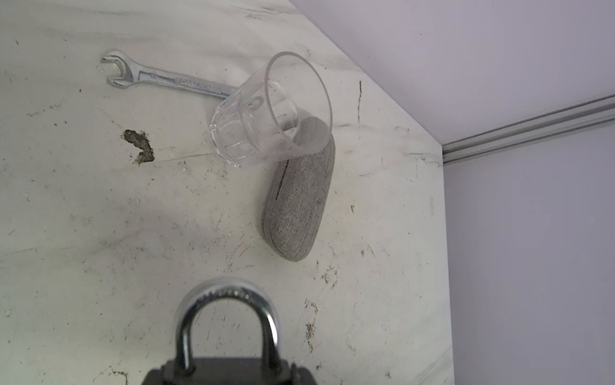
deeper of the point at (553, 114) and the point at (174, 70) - the point at (553, 114)
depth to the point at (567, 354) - 24.3 inches
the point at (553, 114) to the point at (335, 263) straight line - 19.3 inches
